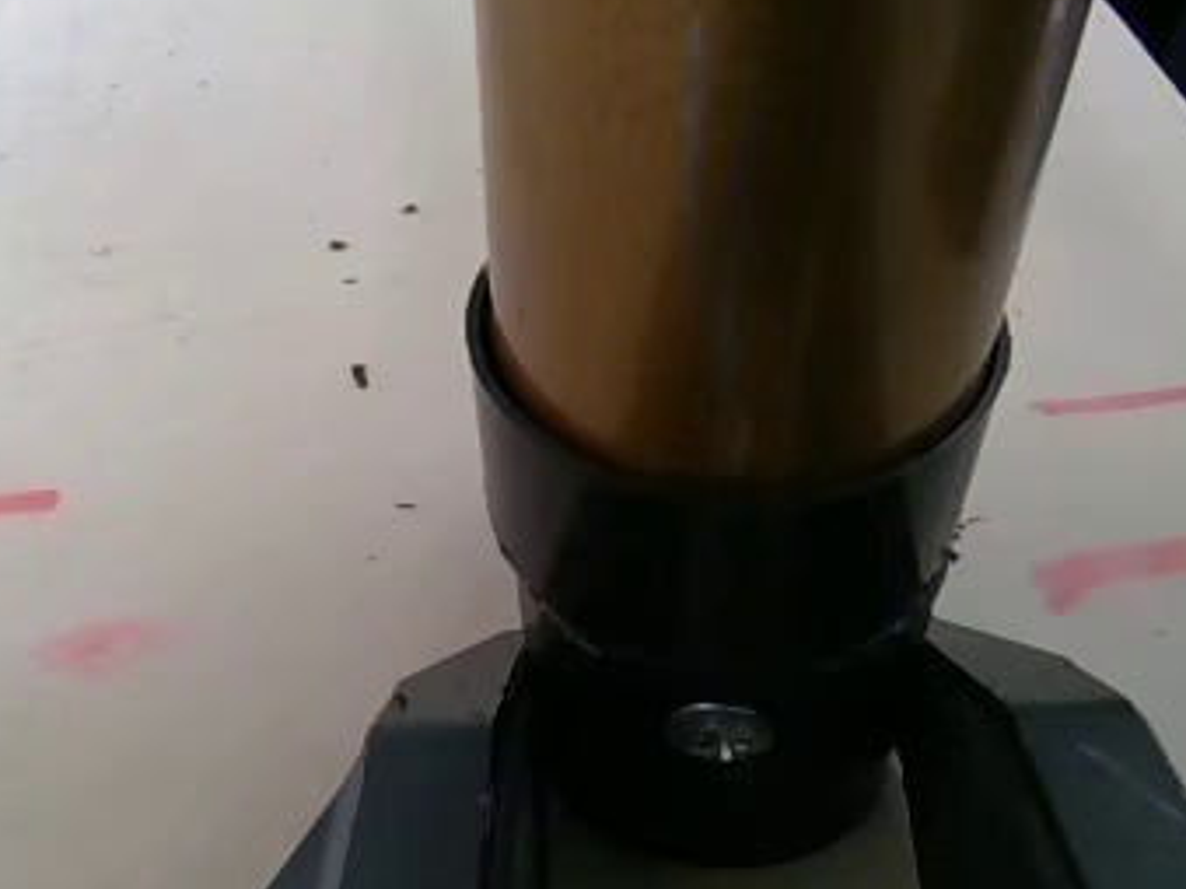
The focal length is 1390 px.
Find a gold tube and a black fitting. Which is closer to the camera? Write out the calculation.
Gold tube: pixel (855, 57), depth ≈ 5.6 cm
Black fitting: pixel (722, 635), depth ≈ 7.7 cm
Compare the depths: 5.6 < 7.7
Closer: gold tube
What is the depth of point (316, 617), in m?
0.114
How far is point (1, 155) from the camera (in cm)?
15.8
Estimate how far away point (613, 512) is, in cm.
7.2
